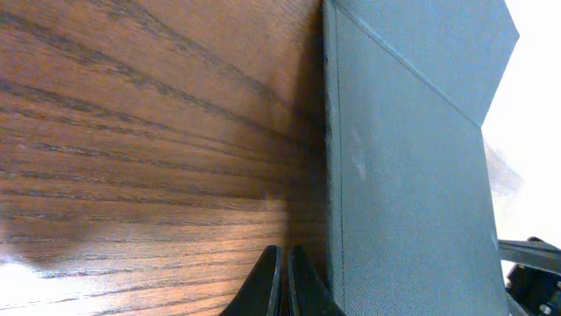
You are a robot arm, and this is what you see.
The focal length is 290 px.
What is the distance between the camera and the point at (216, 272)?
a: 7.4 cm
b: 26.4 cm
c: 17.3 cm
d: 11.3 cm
d
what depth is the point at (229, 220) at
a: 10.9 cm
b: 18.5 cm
a
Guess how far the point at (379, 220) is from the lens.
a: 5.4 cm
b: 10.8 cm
b
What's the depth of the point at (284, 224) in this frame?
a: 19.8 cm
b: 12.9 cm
b
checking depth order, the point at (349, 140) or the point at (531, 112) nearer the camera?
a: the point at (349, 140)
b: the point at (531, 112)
a
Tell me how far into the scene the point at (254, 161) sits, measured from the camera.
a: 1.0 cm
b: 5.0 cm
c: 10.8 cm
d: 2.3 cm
c
